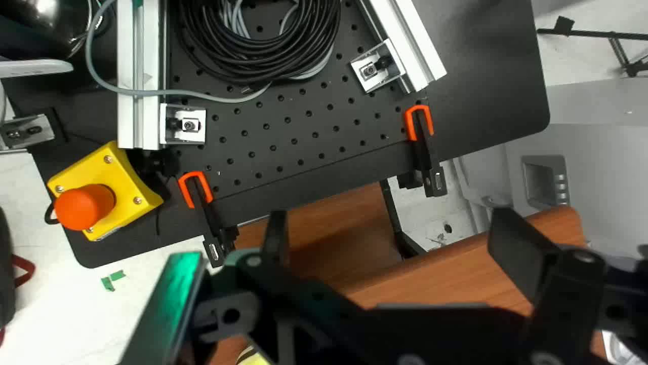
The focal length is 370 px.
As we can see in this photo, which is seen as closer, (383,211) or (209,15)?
(209,15)

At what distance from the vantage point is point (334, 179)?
455 mm

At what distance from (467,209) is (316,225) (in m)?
0.520

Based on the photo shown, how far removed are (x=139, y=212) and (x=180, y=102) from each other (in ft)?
0.418

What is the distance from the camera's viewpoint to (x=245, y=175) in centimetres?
43.7

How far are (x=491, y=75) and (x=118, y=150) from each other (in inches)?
17.18

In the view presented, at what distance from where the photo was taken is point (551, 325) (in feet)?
0.262

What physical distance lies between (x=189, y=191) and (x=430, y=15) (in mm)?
348

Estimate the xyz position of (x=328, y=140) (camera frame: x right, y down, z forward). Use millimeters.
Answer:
(5, -52, 442)

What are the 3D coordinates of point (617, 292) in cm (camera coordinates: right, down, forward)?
(8.8, 3.3, 11.2)

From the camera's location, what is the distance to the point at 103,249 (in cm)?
43.7

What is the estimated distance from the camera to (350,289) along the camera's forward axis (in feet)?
1.429

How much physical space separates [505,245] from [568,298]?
0.060 metres

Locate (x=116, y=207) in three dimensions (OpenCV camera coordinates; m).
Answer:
(-0.212, 0.023, 0.377)

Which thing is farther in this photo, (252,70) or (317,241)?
(317,241)

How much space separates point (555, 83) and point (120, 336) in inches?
65.09

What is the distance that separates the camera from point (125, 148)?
392mm

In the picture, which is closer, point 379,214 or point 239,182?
point 239,182

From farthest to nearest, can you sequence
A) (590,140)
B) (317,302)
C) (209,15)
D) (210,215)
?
(590,140), (210,215), (209,15), (317,302)

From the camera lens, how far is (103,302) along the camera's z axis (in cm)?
116.9

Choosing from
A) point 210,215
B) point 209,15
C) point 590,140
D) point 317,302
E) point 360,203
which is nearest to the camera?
point 317,302

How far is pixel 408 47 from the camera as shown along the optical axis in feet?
1.341

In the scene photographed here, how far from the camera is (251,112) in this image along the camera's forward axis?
42.7cm
